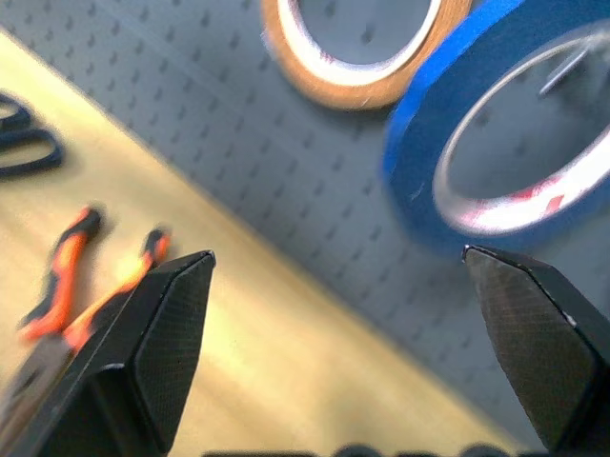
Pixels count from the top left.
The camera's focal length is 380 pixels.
Question: What distance separates the dark scissors @ <27, 150> from the spot at <559, 306>?
Options: 13 inches | 20 inches | 9 inches
Answer: 13 inches

Question: How far apart, point to point, are the spot at <328, 325> and the spot at <136, 299>?
Options: 9 inches | 14 inches
Answer: 9 inches

Question: checking depth order, the dark scissors @ <27, 150> or the spot at <445, 168> nearer the camera?
Options: the spot at <445, 168> | the dark scissors @ <27, 150>
Answer: the spot at <445, 168>

Question: At what distance from the camera does the spot at <328, 325> appear?
Options: 23 inches | 11 inches
Answer: 11 inches

Question: what is distance of the spot at <48, 18> to the camera
Options: 12 inches | 6 inches | 8 inches
Answer: 12 inches

Question: Is the spot at <183, 225> more distant from the camera than 9 inches?
Options: No | Yes
Answer: Yes

Question: From where the camera stands, is the spot at <136, 299> or the spot at <257, 185> closer?
Options: the spot at <257, 185> | the spot at <136, 299>
Answer: the spot at <136, 299>

Question: Estimate the distance that separates the spot at <257, 185> and the spot at <183, 225>.
Options: 5 inches | 3 inches | 10 inches
Answer: 3 inches

